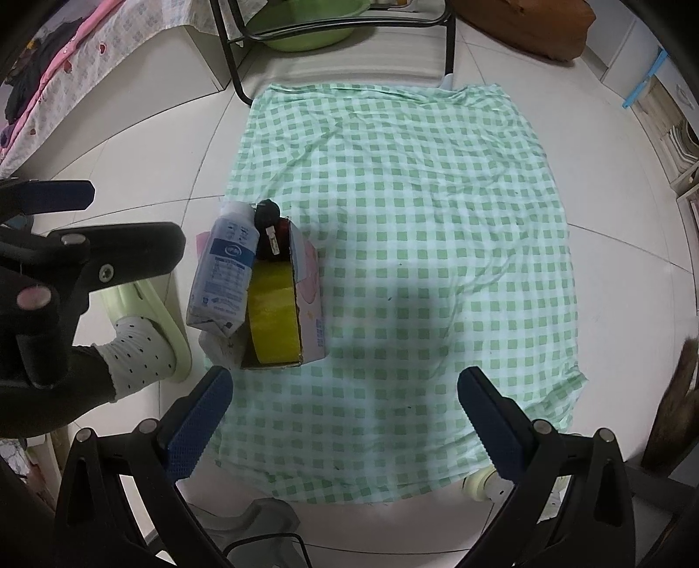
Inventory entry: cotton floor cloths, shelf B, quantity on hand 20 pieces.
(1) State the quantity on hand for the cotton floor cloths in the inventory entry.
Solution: The inventory entry lists 20 pieces on hand.
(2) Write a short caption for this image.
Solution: Box of items on a checked cloth
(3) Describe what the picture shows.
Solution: A wide-angle view from above shows a green and white checked cloth on a tiled floor, with an open box holding a bottle and other items on its left side, and black gripper parts around the edges.
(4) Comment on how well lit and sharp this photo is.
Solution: The photo is evenly lit and reasonably clear, with dark, distorted edges from the wide-angle lens.
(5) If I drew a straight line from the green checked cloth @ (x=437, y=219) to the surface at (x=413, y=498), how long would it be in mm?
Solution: 436 mm
